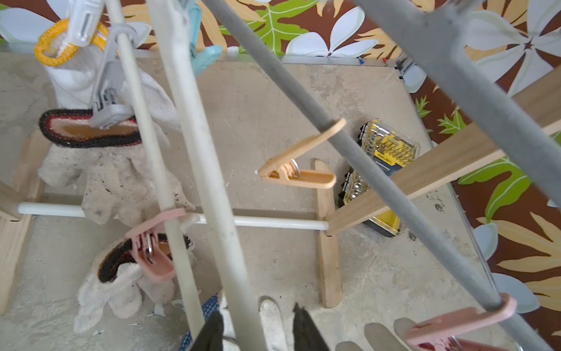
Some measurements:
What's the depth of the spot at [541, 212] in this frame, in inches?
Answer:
About 19.2 in.
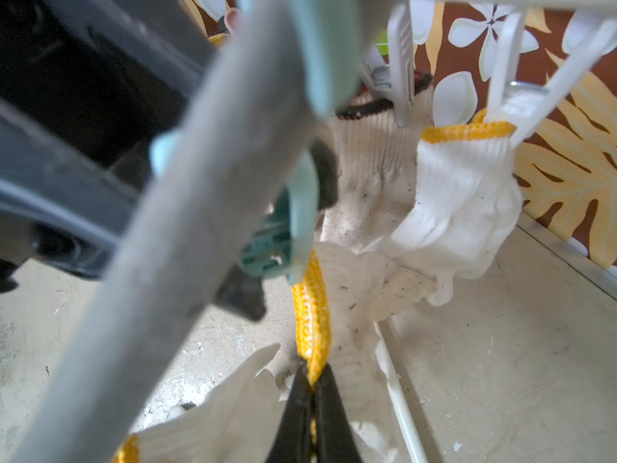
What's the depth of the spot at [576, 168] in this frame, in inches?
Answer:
About 10.8 in.
